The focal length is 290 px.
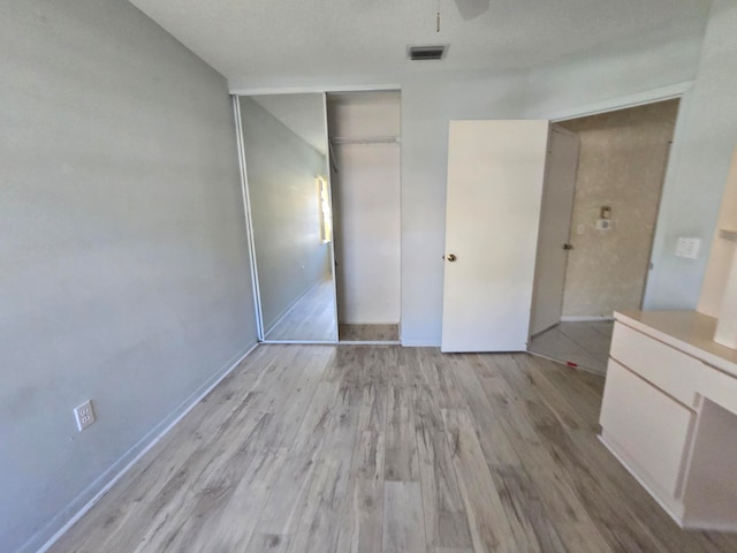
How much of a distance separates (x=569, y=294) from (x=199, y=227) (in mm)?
4051

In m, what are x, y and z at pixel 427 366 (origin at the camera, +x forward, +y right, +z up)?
(2.68, 0.54, -0.82)

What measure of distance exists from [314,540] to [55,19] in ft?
8.43

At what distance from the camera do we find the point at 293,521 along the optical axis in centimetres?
135

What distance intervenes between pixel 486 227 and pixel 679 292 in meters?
1.32

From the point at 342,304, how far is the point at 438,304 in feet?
4.26

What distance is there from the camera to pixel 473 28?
1.99m

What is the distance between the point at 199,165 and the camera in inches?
89.7

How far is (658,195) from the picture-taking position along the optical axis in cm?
329

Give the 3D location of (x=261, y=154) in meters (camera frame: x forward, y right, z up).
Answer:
(3.30, -1.19, 1.36)

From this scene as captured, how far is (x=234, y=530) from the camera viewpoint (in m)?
1.32

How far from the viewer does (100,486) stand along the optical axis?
59.4 inches

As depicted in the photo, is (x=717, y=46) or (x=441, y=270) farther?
(x=441, y=270)

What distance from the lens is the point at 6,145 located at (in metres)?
1.15

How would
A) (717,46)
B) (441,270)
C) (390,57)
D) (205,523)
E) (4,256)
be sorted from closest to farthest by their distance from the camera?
(4,256)
(205,523)
(717,46)
(390,57)
(441,270)

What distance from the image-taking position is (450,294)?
2789mm

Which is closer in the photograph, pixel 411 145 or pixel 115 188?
pixel 115 188

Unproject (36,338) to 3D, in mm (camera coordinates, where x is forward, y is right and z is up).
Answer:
(1241, -1402, -260)

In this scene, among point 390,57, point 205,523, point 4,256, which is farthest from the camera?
point 390,57

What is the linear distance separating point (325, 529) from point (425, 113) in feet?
10.0

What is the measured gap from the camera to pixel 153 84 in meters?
1.85

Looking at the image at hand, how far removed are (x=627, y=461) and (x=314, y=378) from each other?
2.09 metres

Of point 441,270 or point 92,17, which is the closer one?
point 92,17
